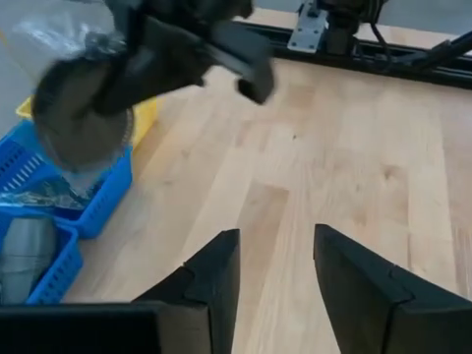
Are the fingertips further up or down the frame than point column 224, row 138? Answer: down
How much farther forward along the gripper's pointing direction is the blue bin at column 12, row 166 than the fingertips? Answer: about 26.1 cm
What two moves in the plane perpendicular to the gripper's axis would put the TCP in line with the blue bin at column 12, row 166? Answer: 28.9 cm left / 5.8 cm down
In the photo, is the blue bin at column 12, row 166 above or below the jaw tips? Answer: above
